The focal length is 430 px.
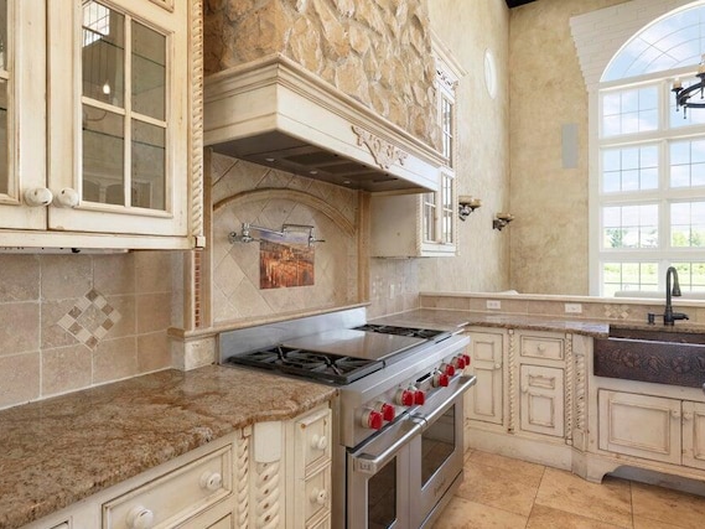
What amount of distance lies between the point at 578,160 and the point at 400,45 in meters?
4.83

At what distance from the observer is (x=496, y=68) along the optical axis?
5.67 meters

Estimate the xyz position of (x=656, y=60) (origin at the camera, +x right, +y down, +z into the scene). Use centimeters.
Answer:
(409, -276, 576)

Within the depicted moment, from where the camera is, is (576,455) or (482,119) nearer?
(576,455)

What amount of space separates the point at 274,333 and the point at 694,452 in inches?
98.2

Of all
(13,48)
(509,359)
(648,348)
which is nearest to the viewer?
(13,48)

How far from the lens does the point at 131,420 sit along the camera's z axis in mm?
1154

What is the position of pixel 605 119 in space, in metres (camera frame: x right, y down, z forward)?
(3.53, -2.03, 5.97)

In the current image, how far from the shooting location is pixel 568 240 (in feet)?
19.7

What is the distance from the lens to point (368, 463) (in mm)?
1452

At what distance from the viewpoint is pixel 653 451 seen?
8.41 feet

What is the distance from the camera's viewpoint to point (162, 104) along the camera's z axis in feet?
4.12

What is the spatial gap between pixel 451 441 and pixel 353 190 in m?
1.61

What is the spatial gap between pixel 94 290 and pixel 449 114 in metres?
2.85

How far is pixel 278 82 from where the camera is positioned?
138 centimetres

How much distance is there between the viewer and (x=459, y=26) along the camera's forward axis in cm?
443

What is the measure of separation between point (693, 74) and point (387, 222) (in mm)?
5277

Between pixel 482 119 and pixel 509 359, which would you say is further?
pixel 482 119

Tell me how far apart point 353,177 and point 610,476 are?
258 cm

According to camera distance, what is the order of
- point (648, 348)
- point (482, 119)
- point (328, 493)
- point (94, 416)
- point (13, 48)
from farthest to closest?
point (482, 119) → point (648, 348) → point (328, 493) → point (94, 416) → point (13, 48)

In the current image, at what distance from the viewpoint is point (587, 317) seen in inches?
123

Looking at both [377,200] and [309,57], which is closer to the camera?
[309,57]

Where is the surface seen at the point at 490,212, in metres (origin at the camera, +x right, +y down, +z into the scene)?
(1.76, -0.67, 5.47)
